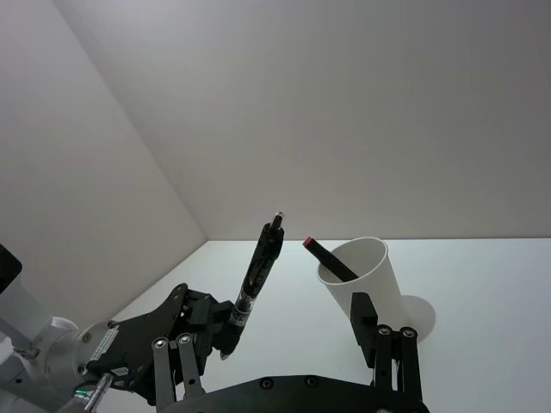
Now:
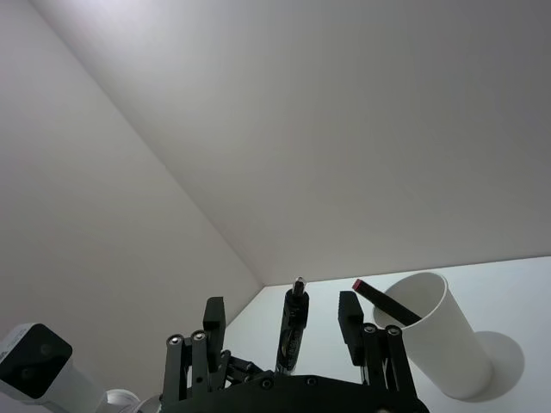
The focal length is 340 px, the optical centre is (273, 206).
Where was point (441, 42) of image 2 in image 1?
[421, 26]
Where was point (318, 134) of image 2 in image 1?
[288, 95]
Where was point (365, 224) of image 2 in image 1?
[318, 190]
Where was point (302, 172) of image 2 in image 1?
[265, 131]
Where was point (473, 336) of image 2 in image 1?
[401, 297]
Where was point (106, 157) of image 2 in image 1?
[51, 81]
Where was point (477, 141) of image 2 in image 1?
[433, 127]
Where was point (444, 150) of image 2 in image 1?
[403, 130]
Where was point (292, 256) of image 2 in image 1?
[241, 213]
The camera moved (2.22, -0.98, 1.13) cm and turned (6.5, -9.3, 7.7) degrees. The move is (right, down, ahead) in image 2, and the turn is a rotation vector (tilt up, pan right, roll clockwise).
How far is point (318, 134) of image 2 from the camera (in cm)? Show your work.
Match in image 1: (288, 95)
Lens distortion: small
Corrected for the turn = (288, 95) rotated by (-6.5, 9.3, -7.7) degrees = (330, 130)
Parallax in x = 330 - 318 = 12 px
Pixels from centre = 330 - 273 = 57 px
Depth = (focal length * move right - pixels from centre * move ahead) / parallax = (340 * 2.22 - 57 * 1.13) / 12 = (754.8 - 64.41) / 12 = 690.39 / 12 = 57.5 cm
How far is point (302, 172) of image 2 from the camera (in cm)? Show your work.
Match in image 1: (265, 131)
Lens distortion: small
Corrected for the turn = (265, 131) rotated by (-6.5, 9.3, -7.7) degrees = (313, 168)
Parallax in x = 313 - 302 = 11 px
Pixels from centre = 313 - 273 = 40 px
Depth = (focal length * move right - pixels from centre * move ahead) / parallax = (340 * 2.22 - 40 * 1.13) / 11 = (754.8 - 45.2) / 11 = 709.6 / 11 = 64.5 cm
